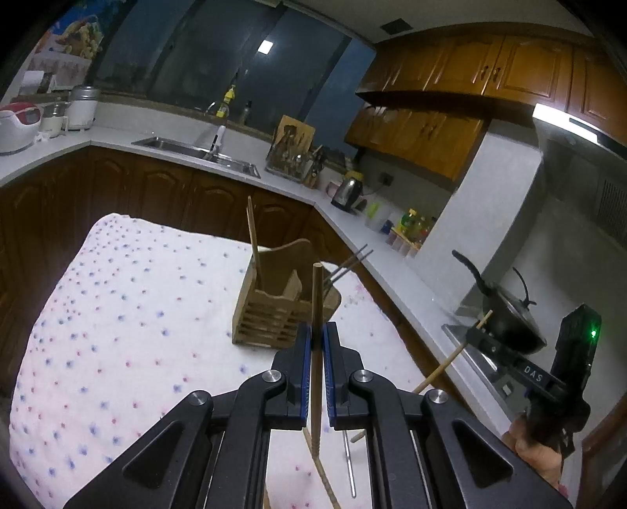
**Question:** what depth is the wooden utensil holder located at (270,313) at
No need to be exact. Answer in a sentence.
**Answer:** The wooden utensil holder located at (270,313) has a depth from the camera of 14 inches.

**Question:** what depth is the kettle located at (347,192) at
No need to be exact. Answer in a sentence.
**Answer:** The kettle located at (347,192) has a depth from the camera of 60 inches.

**Question:** what depth is the dotted white tablecloth located at (129,313) at
No need to be exact. Answer in a sentence.
**Answer:** The dotted white tablecloth located at (129,313) has a depth from the camera of 12 inches.

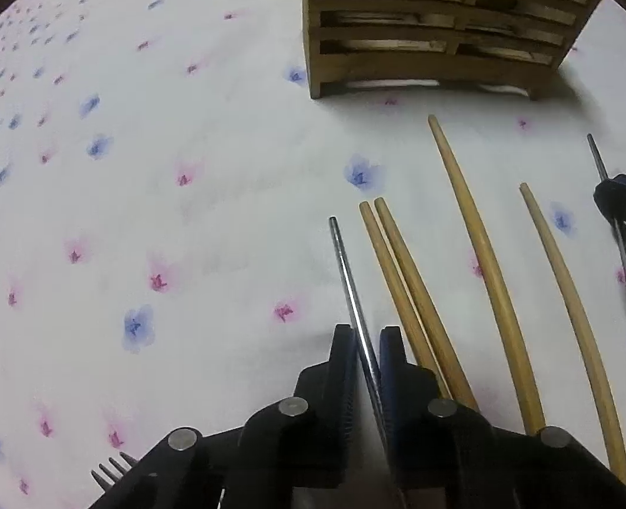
**Question:** what depth is the metal chopstick located at (345,272) at
No need to be exact. Answer in a sentence.
**Answer:** The metal chopstick located at (345,272) has a depth from the camera of 5 inches.

**Question:** what depth is the flowery tablecloth located at (127,173) at
No need to be exact. Answer in a sentence.
**Answer:** The flowery tablecloth located at (127,173) has a depth from the camera of 6 inches.

**Question:** what depth is the wooden chopsticks located at (480,244) at
No need to be exact. Answer in a sentence.
**Answer:** The wooden chopsticks located at (480,244) has a depth from the camera of 5 inches.

